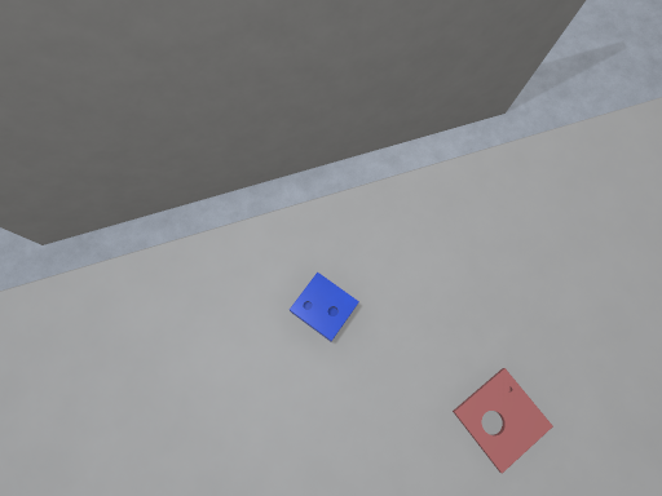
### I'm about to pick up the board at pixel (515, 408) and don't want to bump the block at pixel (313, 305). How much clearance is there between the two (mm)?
172 mm

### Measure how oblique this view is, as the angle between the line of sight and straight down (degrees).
16°

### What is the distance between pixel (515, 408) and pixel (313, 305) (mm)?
280 mm

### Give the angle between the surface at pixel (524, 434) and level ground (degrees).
0°

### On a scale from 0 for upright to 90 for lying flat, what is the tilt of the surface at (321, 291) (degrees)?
90°

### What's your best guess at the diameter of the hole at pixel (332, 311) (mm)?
13 mm

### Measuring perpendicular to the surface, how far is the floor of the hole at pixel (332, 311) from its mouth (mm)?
13 mm

